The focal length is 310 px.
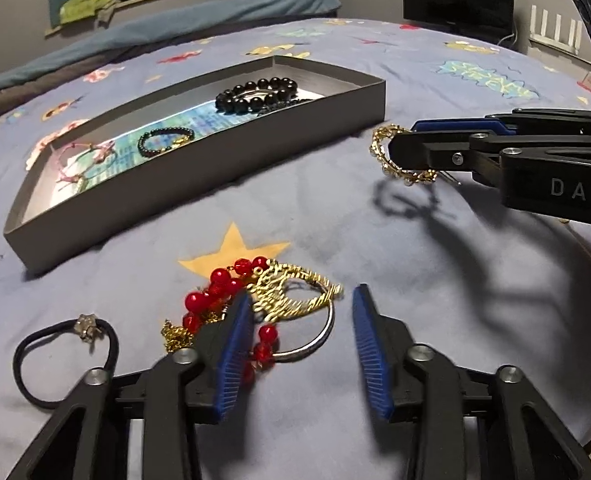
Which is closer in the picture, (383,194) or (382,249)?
(382,249)

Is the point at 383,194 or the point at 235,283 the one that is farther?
the point at 383,194

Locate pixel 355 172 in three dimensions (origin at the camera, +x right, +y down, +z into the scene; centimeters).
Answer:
(3.6, -4.1, 18.0)

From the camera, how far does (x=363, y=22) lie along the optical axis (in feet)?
2.814

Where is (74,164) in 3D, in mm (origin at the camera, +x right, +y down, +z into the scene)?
(-230, -74, 253)

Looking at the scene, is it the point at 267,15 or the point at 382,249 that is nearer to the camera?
the point at 382,249

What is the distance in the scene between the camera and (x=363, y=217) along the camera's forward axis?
0.155 metres

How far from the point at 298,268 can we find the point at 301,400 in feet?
0.192

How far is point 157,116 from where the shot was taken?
0.297 metres

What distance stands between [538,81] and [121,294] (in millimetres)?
632

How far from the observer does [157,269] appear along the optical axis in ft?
0.459

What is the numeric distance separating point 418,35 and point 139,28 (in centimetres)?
97.8

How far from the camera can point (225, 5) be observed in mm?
951

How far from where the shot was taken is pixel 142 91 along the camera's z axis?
443 mm

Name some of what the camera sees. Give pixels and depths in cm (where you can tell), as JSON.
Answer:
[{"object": "gold ornament", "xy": [289, 295], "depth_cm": 13.1}, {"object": "grey box", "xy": [224, 175], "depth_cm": 18.2}, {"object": "black hair tie", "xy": [66, 357]}, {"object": "round gold hair clip", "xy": [380, 150], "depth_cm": 14.2}, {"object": "black bead bracelet", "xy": [260, 93]}, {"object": "red bead bracelet", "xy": [217, 290]}]

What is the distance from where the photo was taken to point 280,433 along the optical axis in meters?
0.096

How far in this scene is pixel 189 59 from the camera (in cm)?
60.1

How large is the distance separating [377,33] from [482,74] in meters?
0.421
